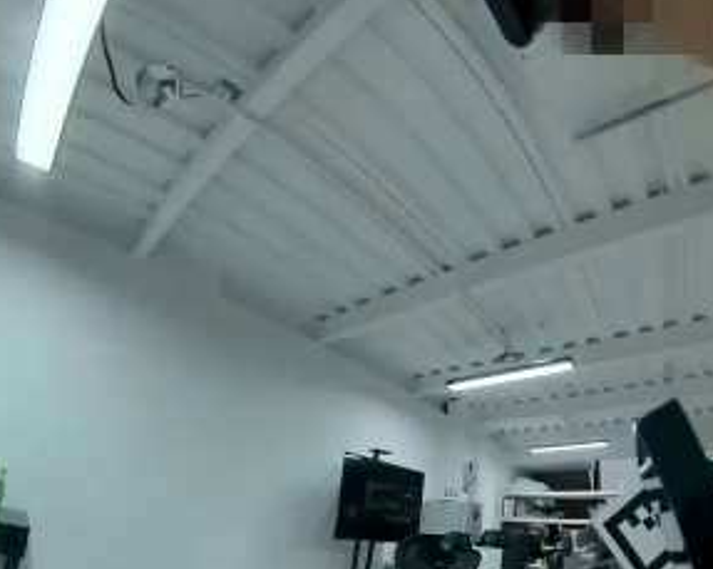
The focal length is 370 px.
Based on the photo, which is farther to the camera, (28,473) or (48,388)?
(48,388)

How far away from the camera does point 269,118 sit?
6.071 feet

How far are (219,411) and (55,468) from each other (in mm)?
1199

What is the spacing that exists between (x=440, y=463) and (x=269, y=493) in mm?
2865

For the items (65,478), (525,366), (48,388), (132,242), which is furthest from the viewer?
(525,366)

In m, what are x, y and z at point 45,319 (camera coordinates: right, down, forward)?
(-1.743, 0.085, 1.681)

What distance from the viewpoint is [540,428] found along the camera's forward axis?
5877mm

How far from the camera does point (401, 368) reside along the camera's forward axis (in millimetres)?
4408

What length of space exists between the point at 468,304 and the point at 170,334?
2.182 metres

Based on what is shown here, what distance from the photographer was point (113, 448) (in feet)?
5.570

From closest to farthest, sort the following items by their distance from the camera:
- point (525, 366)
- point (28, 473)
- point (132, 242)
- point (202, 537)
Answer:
point (28, 473) < point (202, 537) < point (132, 242) < point (525, 366)

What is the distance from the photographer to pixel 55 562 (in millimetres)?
1153

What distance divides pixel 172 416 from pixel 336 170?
5.833 feet

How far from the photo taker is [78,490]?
56.44 inches

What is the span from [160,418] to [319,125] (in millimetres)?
1908

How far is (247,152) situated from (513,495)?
6276 mm

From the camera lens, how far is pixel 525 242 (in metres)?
2.560

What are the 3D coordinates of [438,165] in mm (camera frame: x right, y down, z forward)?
(439, -625, 2141)

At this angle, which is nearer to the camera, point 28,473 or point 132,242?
point 28,473

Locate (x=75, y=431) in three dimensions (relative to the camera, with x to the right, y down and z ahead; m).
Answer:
(-1.537, 0.753, 1.567)

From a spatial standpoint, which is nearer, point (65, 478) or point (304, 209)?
point (65, 478)

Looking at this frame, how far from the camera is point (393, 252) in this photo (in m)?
2.750

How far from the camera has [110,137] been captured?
1.797m
